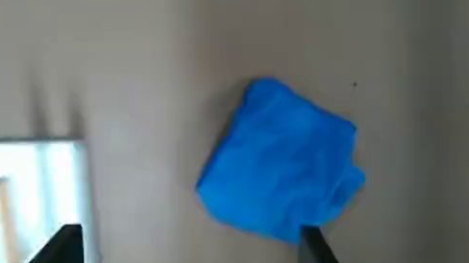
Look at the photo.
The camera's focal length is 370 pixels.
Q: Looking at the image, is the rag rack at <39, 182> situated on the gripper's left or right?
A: left
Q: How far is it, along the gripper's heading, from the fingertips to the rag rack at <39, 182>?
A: 18.4 centimeters
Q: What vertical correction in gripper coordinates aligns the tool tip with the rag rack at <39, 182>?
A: down: 4.1 centimeters
